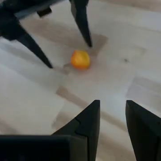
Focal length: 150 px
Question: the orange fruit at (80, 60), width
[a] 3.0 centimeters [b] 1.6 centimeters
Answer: a

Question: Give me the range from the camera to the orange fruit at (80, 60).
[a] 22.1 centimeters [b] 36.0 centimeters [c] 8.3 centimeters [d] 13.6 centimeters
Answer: a

